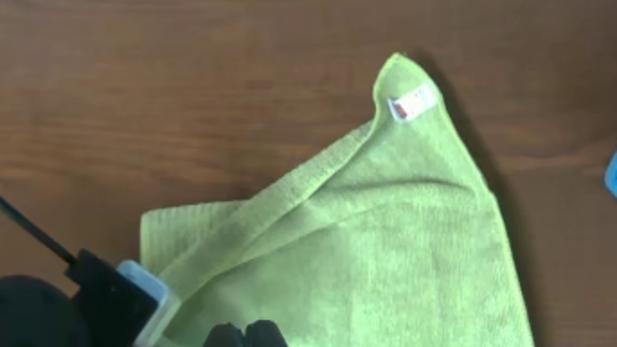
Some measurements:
Which one is more in the foreground, the spot at [481, 80] or the spot at [164, 22]?
The spot at [481, 80] is closest.
depth from camera for the spot at [267, 191]
Roughly 48.6 centimetres from the viewpoint.
What distance is the spot at [412, 115] from the camera at?
Roughly 47.7 centimetres from the viewpoint.
